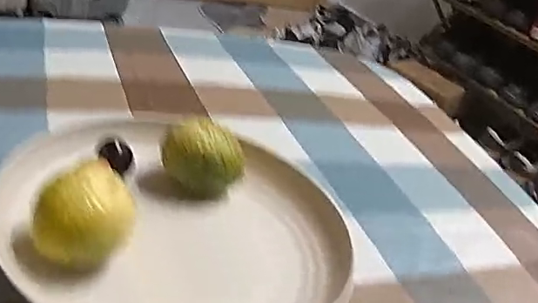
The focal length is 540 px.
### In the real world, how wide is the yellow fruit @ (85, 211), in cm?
5.3 centimetres

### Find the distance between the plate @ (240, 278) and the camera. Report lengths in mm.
288 millimetres

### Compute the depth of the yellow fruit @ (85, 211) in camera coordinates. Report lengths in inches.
9.5 inches

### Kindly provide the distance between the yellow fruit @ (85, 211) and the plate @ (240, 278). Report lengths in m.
0.094 metres

